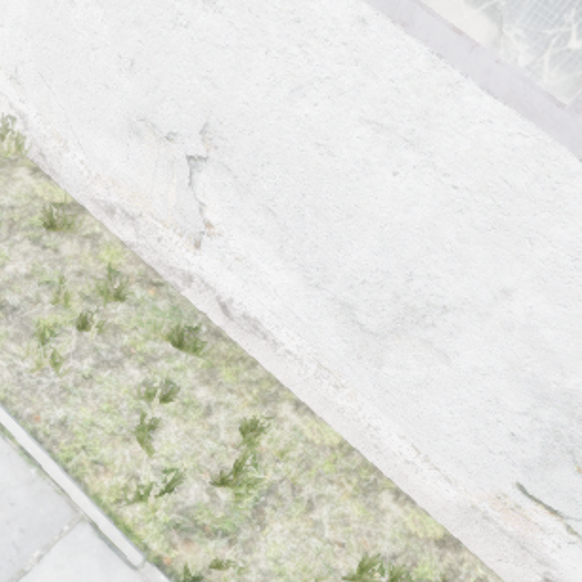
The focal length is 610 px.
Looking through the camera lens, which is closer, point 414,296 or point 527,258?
point 527,258

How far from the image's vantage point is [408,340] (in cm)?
388

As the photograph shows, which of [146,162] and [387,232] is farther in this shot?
[146,162]

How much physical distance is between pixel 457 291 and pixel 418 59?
4.06 ft

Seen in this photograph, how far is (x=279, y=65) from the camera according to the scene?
3350mm

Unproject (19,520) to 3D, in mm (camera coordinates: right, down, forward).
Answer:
(-1684, 1425, 3492)

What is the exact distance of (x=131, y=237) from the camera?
16.2 ft

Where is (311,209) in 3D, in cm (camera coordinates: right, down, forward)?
(10, -48, 375)

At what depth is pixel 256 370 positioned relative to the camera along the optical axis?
4.81 meters

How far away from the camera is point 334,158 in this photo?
3.47 meters

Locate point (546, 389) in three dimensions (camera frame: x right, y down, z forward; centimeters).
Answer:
(138, 56, 352)

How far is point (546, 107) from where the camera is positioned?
111 inches

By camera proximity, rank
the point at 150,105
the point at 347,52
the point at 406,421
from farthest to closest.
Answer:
the point at 406,421
the point at 150,105
the point at 347,52

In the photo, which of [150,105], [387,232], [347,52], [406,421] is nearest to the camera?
[347,52]

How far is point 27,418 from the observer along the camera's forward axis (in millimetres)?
3865

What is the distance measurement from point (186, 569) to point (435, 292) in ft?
7.35

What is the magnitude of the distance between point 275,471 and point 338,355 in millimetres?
968

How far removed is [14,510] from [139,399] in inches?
44.3

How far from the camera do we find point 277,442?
14.2 feet

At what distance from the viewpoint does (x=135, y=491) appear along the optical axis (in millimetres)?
3657

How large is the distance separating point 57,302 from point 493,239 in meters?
3.04

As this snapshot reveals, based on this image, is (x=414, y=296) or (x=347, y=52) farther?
(x=414, y=296)

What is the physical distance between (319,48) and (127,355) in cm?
252
